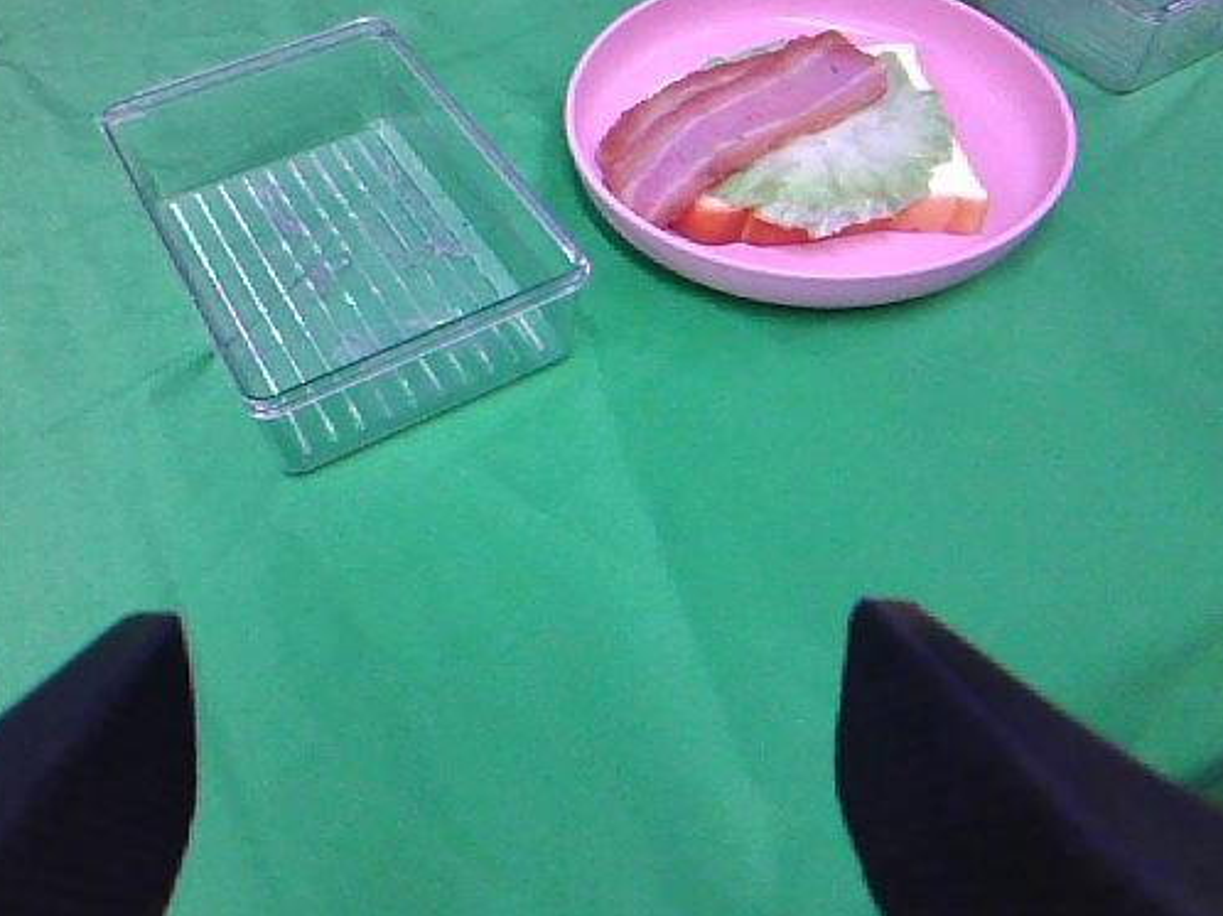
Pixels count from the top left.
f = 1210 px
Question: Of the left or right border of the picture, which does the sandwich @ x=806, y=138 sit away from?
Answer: Left

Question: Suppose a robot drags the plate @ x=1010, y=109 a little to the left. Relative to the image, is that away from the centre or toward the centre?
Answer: Toward the centre

